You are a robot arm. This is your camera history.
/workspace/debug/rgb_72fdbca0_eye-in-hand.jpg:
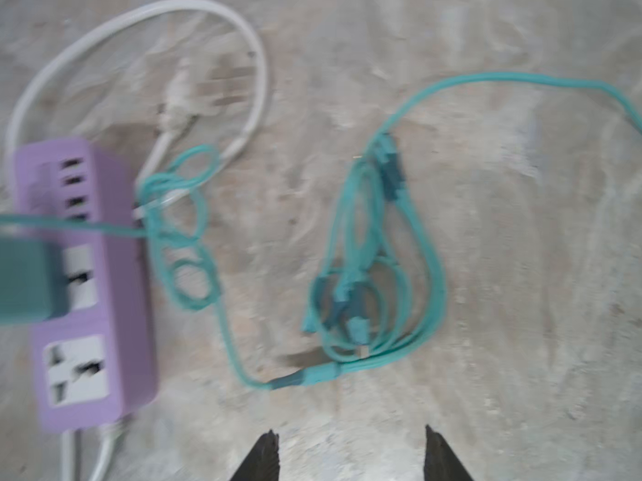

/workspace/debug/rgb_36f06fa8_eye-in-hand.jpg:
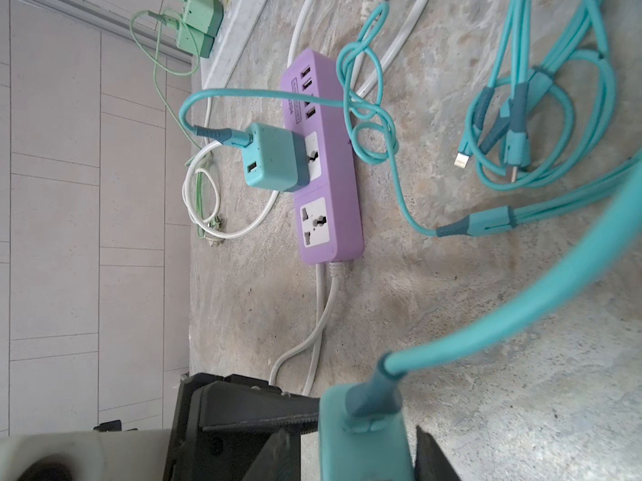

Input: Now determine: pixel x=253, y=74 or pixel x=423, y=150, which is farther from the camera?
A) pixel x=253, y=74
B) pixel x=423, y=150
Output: A
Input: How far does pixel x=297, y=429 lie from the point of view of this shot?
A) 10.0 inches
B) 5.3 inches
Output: B
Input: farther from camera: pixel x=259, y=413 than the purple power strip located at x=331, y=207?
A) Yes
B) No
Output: B
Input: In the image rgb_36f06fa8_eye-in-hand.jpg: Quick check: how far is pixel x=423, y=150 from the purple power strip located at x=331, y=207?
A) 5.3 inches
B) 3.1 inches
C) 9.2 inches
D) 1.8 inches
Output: B
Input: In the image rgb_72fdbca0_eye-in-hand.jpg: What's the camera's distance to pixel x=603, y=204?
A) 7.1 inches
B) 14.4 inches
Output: A
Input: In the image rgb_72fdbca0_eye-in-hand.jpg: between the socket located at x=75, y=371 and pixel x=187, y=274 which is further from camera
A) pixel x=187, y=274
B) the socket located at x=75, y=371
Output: A
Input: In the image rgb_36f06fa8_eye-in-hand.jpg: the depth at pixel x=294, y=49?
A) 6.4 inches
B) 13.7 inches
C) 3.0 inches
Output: B
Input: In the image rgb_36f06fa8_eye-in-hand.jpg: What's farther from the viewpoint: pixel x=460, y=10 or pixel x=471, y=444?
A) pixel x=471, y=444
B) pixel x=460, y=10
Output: B
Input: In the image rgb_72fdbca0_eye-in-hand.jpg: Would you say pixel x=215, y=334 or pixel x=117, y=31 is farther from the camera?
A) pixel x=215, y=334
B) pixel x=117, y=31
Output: B
